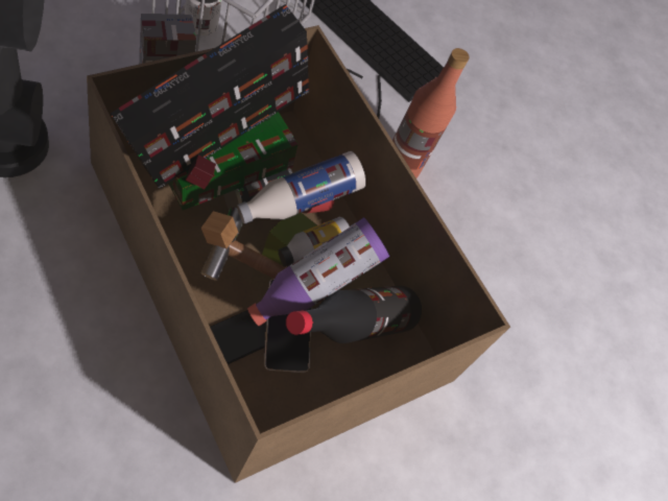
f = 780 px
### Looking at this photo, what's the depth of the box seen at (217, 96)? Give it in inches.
41.6 inches

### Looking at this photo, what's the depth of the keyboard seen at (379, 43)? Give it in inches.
63.9 inches

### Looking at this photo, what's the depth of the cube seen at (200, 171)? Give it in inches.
45.6 inches

